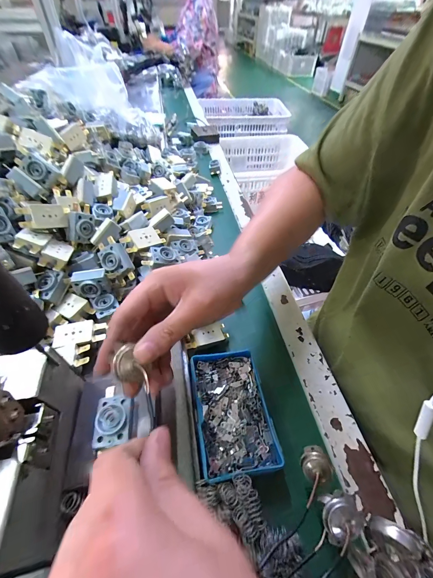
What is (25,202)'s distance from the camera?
0.320m

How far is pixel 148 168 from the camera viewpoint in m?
0.486

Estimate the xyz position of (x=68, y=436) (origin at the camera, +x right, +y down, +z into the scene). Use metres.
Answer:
(-0.115, 0.115, 0.202)

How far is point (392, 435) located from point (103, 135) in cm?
62.4

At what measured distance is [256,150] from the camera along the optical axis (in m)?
1.284

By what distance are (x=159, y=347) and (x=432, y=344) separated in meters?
0.234

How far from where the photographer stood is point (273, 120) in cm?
145.1

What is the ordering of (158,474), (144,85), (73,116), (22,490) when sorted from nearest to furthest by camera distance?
(158,474), (22,490), (73,116), (144,85)

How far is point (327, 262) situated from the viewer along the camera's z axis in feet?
2.025

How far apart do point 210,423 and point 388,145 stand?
313 millimetres

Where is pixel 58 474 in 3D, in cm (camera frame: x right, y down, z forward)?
(-11.1, 13.0, 18.2)

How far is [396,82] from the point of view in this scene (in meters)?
0.212

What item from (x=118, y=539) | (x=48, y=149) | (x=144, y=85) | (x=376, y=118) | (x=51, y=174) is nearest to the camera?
(x=118, y=539)

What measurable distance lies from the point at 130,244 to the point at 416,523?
40.2 cm

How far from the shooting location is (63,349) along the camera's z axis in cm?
26.5

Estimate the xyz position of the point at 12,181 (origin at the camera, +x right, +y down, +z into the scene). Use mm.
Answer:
(-246, -130, 313)

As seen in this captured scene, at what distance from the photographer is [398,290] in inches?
9.67

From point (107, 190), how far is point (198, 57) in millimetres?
2185

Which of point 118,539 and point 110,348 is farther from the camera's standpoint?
point 110,348

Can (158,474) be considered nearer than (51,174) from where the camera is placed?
Yes

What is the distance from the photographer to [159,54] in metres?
1.641

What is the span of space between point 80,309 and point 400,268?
329 mm

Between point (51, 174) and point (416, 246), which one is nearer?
point (416, 246)
